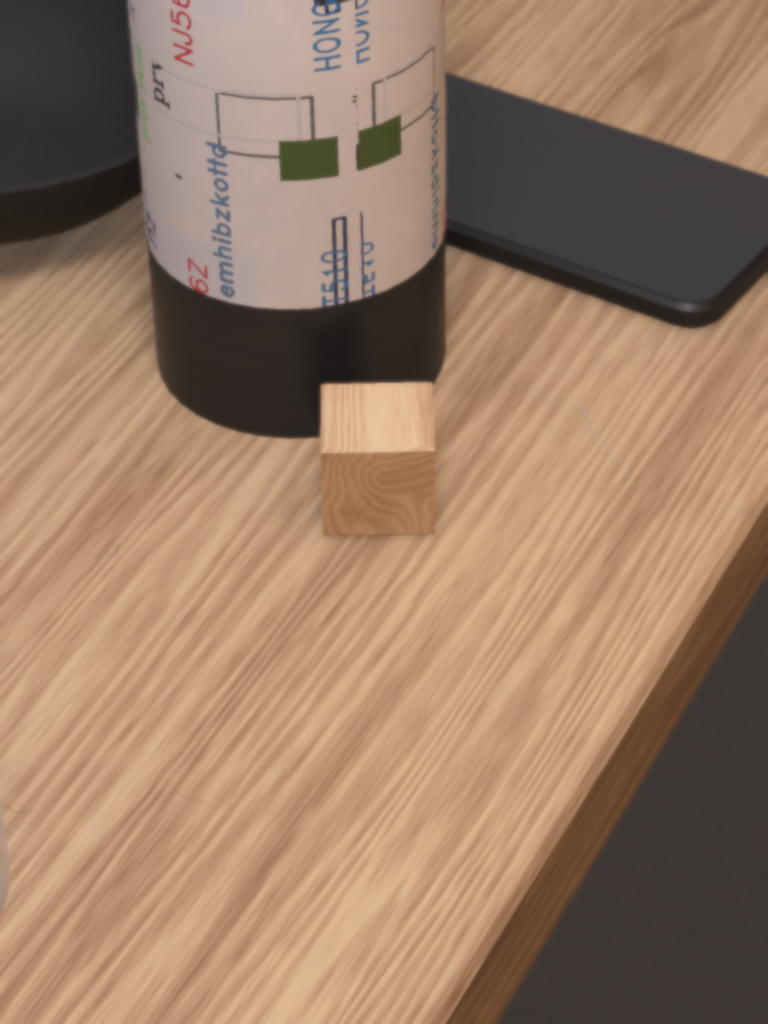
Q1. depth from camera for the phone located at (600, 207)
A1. 81.4 cm

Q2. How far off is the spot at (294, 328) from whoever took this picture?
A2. 72.7 cm

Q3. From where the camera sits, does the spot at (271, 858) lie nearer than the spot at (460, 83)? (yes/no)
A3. yes

